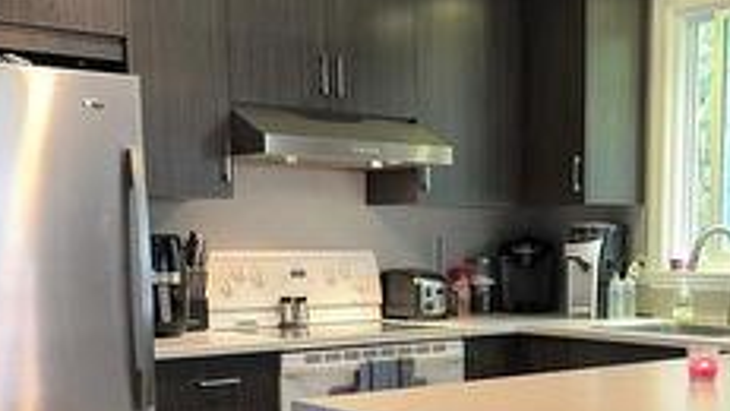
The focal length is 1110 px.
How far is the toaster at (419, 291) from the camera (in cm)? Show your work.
Endpoints: (381, 293), (449, 293)
Physical span ≈ 28.0 cm
Apparent span = 449 - 381 = 68 px
Depth = focal length × physical span / apparent span = 1110 × 28.0 / 68 = 457.1 cm
